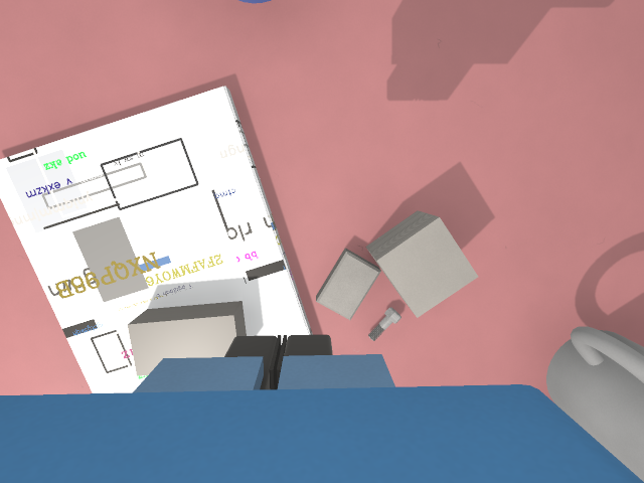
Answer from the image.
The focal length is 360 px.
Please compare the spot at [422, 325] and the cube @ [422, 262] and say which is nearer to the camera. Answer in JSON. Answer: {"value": "cube @ [422, 262]"}
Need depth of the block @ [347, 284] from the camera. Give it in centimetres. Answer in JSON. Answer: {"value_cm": 22.1}
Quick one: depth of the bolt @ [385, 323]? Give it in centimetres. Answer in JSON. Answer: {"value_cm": 23.2}
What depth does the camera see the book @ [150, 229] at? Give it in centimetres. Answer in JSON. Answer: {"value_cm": 21.4}
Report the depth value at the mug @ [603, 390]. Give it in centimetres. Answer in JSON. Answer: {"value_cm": 20.6}
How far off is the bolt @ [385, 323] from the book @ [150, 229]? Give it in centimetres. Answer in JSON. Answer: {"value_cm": 15.6}
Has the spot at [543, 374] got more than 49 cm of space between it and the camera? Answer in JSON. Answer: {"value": false}
